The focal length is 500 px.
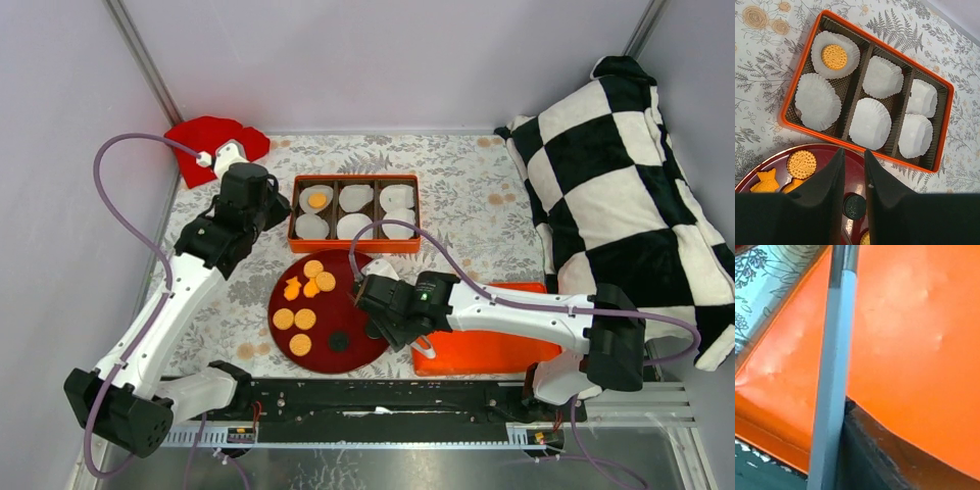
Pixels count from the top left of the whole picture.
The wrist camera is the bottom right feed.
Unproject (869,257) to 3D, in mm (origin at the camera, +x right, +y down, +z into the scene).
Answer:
(4, -51, 234)

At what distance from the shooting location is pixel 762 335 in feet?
0.76

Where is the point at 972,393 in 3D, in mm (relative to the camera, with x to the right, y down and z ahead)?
(61, 14, 291)

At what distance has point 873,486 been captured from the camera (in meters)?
0.09

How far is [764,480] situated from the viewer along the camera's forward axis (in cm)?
29.0

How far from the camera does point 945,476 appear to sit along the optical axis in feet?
0.30

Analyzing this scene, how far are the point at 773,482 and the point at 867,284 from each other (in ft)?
0.43

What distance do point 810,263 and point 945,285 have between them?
0.227ft

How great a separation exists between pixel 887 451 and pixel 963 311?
0.571ft

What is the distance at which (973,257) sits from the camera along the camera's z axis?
0.25 meters

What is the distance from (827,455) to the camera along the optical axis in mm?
119

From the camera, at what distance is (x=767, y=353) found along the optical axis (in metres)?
0.24

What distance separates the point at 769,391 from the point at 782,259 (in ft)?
0.23

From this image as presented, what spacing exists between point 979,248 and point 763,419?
137mm

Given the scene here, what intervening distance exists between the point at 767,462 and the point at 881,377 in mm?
81

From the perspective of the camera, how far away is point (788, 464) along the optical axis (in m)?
0.27

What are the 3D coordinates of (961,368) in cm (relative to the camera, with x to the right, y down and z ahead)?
(5.3, 0.0, 28.1)

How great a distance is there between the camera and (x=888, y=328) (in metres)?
0.26
